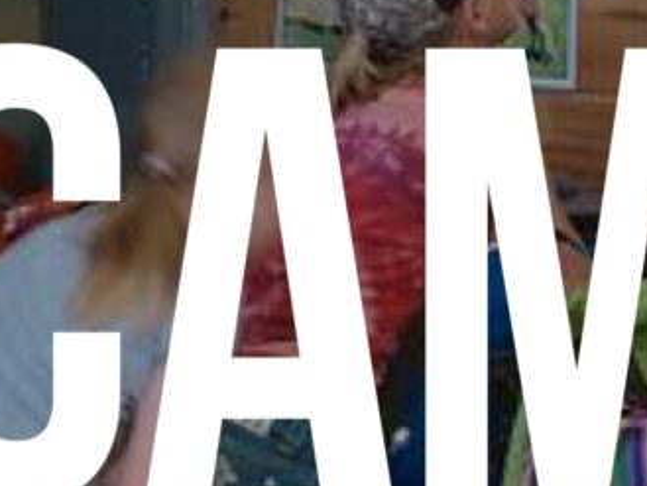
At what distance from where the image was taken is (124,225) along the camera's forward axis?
3.63 m

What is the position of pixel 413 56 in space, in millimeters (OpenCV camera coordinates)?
(107, -222, 4248)

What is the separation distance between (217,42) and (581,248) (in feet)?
3.90

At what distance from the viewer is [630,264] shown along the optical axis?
430 cm

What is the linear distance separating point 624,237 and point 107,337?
3.40ft

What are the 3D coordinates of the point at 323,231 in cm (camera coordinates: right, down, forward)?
(0, -1, 417)

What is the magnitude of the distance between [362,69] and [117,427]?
0.83 m

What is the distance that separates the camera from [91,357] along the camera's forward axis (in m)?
3.59

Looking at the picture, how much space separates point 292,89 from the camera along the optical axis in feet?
14.1

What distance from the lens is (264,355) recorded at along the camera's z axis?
415 cm

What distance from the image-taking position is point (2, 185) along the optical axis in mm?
5307

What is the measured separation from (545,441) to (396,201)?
492 mm

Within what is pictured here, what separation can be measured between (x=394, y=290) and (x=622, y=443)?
1.42ft

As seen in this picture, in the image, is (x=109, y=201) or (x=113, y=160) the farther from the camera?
(x=113, y=160)

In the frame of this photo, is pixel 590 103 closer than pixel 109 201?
No

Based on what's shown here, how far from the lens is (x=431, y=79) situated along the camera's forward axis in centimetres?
428

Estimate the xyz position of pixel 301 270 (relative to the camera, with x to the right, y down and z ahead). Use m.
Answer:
(-0.02, 0.03, 4.15)

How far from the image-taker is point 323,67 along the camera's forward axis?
4458mm

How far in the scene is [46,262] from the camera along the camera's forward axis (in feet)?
12.0

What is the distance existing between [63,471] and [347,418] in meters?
0.49
